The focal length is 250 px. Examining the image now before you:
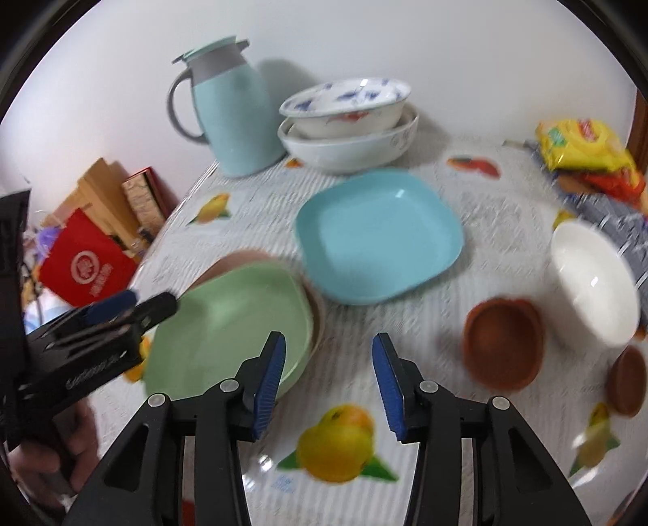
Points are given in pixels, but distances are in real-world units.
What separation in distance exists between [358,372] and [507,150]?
16.42 inches

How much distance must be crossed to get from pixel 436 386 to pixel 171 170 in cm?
74.2

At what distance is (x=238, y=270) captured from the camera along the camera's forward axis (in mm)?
205

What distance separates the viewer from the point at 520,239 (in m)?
0.207

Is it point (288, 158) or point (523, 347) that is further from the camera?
point (288, 158)

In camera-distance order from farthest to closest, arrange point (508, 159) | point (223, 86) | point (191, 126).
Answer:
point (191, 126) → point (508, 159) → point (223, 86)

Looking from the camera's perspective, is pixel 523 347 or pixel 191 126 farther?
pixel 191 126

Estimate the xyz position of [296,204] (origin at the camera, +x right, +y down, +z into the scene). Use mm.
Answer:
(-40, -87, 296)

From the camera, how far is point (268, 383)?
0.084m

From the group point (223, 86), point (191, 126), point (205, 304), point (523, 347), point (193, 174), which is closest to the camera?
point (523, 347)

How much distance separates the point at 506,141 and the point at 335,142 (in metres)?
0.341

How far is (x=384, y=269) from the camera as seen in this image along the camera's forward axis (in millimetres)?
216

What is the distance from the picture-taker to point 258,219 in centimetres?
29.5

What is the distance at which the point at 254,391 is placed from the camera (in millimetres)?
74

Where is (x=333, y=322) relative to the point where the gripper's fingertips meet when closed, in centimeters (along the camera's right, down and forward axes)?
(0.2, 0.2, 7.4)

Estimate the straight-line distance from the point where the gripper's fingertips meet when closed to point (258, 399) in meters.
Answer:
0.062

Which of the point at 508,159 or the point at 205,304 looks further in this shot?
the point at 508,159

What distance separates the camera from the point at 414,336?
0.599ft

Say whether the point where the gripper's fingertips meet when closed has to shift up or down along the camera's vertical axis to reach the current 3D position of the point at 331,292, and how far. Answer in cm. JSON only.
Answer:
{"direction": "up", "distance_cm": 2.4}

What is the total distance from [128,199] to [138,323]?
0.768 m

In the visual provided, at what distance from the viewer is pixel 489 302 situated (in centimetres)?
15.4

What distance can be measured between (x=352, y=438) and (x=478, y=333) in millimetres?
119

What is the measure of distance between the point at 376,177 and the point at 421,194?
5.3cm

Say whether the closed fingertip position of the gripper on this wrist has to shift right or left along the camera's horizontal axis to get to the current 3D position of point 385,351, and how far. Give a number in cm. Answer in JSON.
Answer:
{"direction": "right", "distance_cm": 2.1}

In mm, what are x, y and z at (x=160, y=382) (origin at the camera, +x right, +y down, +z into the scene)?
(-138, 87, 156)

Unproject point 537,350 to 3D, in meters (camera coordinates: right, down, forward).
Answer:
(0.151, 0.054, 0.128)

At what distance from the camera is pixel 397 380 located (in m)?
0.078
